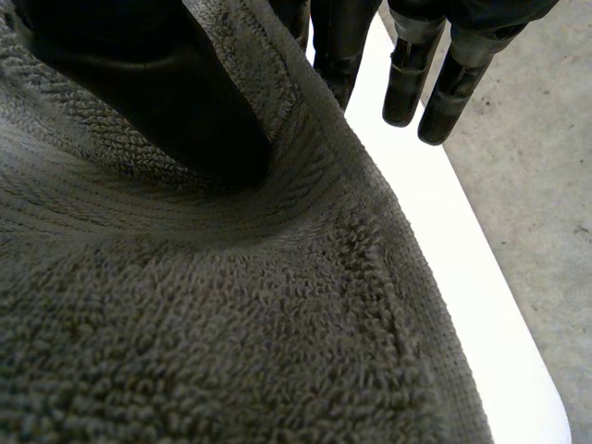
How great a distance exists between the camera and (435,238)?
1.300 ft

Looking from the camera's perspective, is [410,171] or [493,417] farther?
[410,171]

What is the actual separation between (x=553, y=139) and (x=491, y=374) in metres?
0.304

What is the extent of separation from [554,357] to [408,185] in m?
0.330

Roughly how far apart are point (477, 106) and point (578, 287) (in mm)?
271

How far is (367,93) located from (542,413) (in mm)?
424

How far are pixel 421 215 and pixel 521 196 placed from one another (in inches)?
7.76

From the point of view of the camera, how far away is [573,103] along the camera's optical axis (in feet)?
1.446

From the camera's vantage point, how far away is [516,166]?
488 mm

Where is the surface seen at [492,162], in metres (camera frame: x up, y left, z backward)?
(0.079, -0.279, -0.507)

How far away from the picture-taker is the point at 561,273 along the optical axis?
1.542 ft

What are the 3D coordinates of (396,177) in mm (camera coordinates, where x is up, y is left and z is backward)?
(44, -110, -386)

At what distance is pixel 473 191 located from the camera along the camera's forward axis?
0.527 metres

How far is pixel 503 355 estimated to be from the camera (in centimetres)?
40.5

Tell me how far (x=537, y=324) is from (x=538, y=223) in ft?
0.459

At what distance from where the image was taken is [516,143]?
485 mm

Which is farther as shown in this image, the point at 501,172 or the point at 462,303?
the point at 501,172

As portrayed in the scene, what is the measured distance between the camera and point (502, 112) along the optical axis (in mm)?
490

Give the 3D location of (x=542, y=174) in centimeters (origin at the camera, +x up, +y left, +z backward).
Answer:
(5.8, -32.5, -47.1)

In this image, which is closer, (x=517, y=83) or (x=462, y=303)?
(x=462, y=303)

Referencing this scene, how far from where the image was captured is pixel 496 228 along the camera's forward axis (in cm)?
51.5
